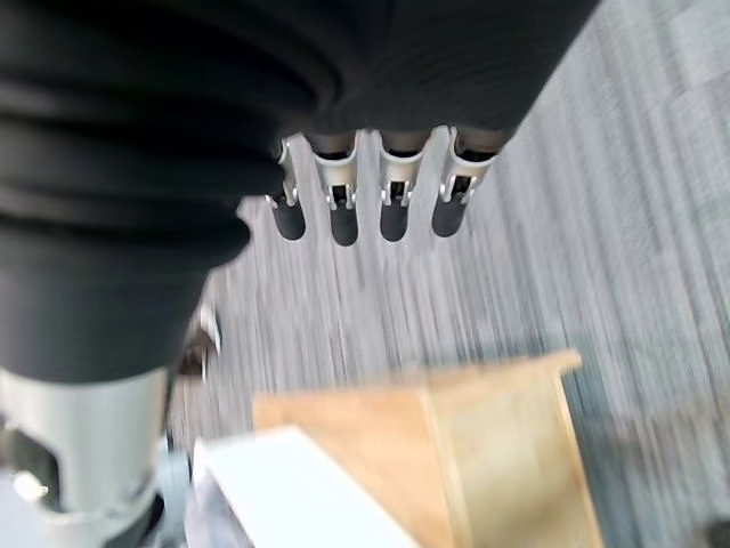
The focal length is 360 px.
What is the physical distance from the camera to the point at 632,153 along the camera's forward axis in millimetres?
577

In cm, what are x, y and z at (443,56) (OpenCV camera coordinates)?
(1.7, -4.1, 6.4)

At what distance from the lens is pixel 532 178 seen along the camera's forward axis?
69.1 cm

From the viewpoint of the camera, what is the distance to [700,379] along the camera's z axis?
0.514 meters

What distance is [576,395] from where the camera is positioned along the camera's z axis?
62.9cm

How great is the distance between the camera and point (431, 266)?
86.2cm

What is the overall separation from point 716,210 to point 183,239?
0.715 meters

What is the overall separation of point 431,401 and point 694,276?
47.0 cm

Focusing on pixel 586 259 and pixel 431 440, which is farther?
pixel 586 259

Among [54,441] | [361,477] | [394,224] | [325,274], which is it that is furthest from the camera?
[325,274]

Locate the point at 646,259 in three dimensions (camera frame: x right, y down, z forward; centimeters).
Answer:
(46.6, -4.9, 56.3)

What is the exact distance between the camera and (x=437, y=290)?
0.846 meters

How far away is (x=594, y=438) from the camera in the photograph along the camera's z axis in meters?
0.608

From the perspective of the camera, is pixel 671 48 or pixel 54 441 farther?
pixel 671 48

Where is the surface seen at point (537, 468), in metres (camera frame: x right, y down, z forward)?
(0.245, 0.228, 0.466)

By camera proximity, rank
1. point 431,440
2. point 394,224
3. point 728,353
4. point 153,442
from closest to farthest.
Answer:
point 153,442 < point 394,224 < point 431,440 < point 728,353

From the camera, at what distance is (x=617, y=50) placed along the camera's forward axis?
59.2 cm

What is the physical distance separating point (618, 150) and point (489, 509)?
1.921 feet

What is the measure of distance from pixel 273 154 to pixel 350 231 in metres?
0.113

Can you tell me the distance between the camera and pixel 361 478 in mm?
422

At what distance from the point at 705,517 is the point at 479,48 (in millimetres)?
750

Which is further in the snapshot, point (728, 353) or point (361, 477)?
point (728, 353)

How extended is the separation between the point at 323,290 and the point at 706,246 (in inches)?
35.00
